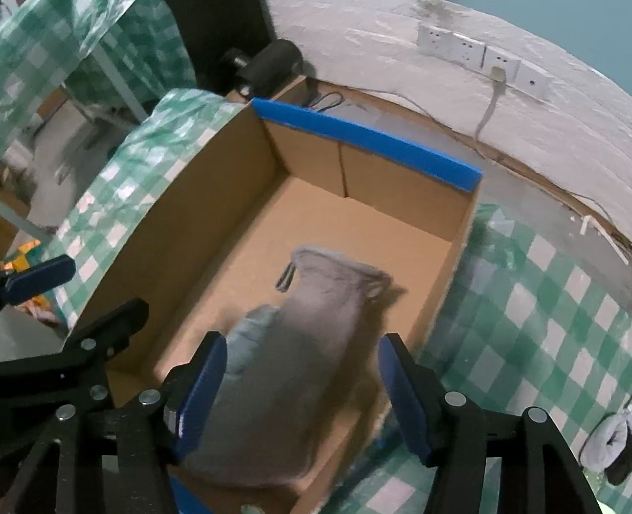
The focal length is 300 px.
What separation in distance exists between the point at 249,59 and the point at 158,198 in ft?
2.541

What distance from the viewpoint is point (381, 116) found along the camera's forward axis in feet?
2.846

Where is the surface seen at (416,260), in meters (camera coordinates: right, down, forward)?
(0.099, 0.003, 0.288)

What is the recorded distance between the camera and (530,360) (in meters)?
0.225

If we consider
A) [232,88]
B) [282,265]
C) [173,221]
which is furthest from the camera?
[232,88]

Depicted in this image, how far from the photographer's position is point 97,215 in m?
0.385

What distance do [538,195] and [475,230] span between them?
2.138 ft

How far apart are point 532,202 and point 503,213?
59.9 cm

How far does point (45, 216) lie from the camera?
3.299 ft

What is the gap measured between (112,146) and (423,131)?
1245mm

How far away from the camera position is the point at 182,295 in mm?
303

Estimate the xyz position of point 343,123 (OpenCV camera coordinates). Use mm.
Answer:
(23, -109, 229)

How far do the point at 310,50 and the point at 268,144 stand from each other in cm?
74.4

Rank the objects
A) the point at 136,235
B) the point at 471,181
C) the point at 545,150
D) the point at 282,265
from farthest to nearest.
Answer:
1. the point at 545,150
2. the point at 282,265
3. the point at 136,235
4. the point at 471,181

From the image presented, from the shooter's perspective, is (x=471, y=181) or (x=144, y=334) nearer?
(x=471, y=181)

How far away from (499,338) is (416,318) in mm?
84

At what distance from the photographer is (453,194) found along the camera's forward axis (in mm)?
222

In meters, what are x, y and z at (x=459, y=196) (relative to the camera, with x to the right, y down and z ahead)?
(0.115, -0.049, 0.220)

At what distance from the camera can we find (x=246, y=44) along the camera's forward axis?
0.771 m

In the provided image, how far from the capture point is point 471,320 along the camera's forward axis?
23.9 centimetres

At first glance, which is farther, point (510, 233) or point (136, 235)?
point (510, 233)

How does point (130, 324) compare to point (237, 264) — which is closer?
point (130, 324)

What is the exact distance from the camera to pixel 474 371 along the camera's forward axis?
8.85 inches
